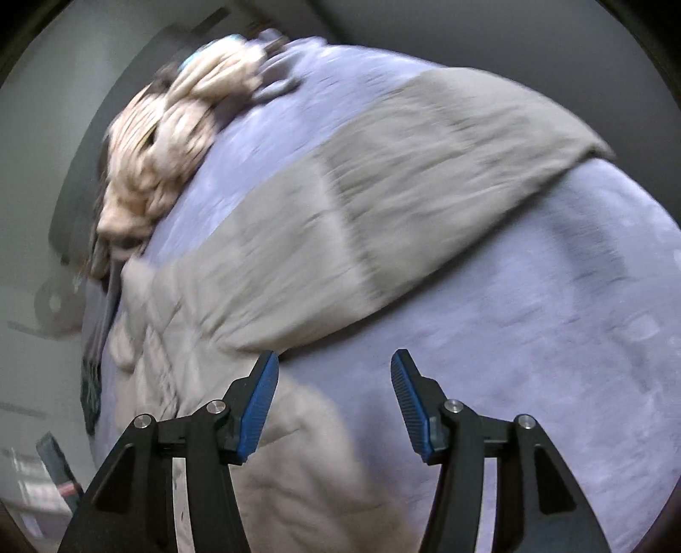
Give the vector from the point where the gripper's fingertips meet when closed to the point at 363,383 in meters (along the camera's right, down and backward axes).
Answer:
(0.016, 0.023, -0.026)

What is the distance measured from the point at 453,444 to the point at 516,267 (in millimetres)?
114

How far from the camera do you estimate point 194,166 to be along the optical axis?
424mm

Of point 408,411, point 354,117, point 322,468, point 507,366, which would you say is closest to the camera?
point 408,411

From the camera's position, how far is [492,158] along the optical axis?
0.130 metres

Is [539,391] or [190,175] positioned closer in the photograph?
[539,391]

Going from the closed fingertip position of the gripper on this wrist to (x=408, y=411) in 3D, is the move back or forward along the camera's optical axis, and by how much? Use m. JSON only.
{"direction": "back", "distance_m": 0.048}

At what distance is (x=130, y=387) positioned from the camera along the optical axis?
0.350 m

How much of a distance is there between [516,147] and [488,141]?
23 mm

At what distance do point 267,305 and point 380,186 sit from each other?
12.1cm

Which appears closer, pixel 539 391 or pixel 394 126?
pixel 539 391

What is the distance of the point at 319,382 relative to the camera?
0.562 feet

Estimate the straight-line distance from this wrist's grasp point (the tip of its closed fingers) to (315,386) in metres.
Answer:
0.054

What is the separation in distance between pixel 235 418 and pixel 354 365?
0.104 metres

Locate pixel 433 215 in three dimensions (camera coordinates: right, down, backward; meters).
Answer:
(0.059, -0.044, -0.144)

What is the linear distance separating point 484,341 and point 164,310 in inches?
13.93

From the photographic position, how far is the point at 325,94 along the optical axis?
25.8cm

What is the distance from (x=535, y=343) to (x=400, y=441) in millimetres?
95

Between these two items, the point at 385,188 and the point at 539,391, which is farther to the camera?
the point at 385,188

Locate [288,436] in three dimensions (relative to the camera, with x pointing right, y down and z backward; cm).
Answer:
(-3.4, 10.6, -16.3)

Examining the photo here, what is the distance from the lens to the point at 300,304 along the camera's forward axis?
17.8 centimetres

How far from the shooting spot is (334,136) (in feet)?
0.698

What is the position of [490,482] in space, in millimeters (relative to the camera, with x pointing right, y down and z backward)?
(93, 116, -101)

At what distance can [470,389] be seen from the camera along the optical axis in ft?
0.394

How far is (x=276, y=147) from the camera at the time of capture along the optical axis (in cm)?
28.7

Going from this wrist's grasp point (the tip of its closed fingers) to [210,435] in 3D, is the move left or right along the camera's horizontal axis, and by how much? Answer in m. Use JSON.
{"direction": "left", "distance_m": 0.037}

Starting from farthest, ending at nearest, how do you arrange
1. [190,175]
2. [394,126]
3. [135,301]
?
[190,175] > [135,301] > [394,126]
